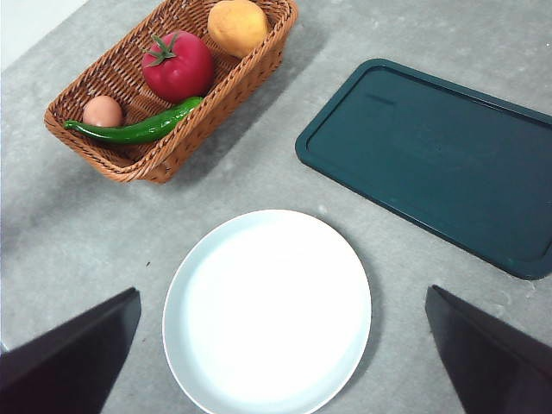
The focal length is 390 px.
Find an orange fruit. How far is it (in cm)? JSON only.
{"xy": [237, 25], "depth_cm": 45.3}
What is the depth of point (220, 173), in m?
0.44
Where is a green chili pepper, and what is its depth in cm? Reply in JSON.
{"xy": [134, 129], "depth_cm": 45.1}
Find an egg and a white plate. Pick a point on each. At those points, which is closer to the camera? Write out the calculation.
Egg: pixel (103, 111), depth ≈ 46.7 cm
White plate: pixel (266, 310), depth ≈ 34.8 cm
Depths: 34.8 < 46.7
Closer to the camera: white plate
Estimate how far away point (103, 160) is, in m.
0.40
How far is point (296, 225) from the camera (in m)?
0.37
